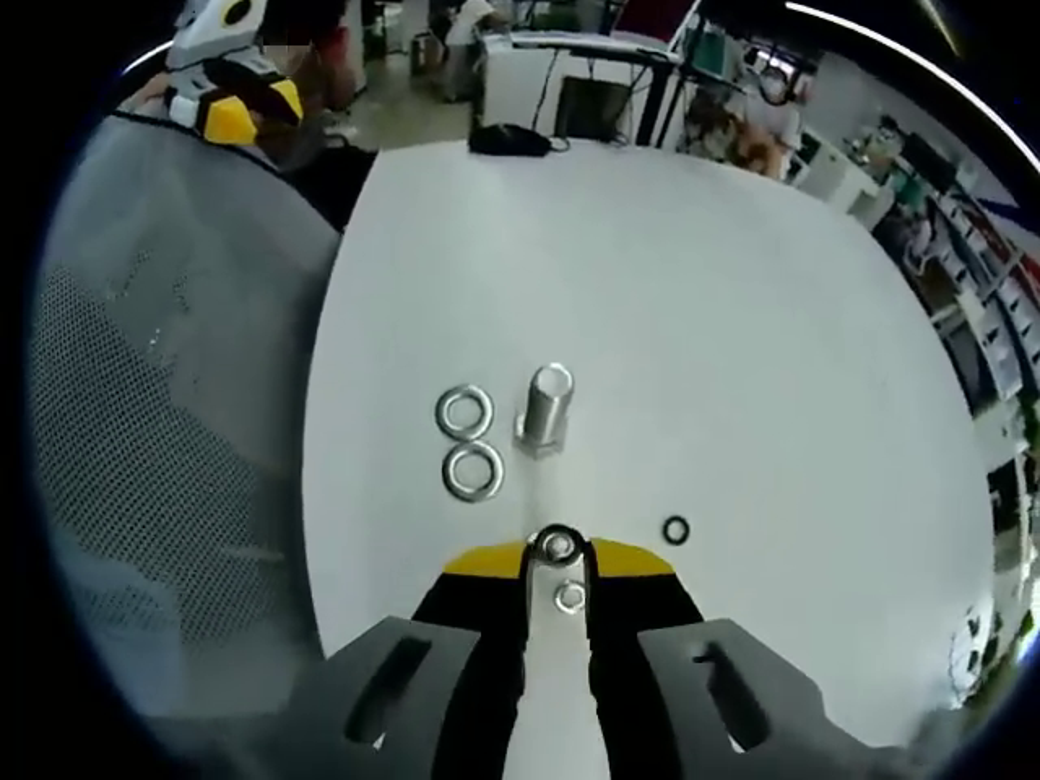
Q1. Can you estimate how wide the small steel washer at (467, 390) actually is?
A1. I'd estimate 3.6 cm.

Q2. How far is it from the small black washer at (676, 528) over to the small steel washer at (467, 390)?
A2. Approximately 15.8 cm.

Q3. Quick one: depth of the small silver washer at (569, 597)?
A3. Depth: 16.6 cm.

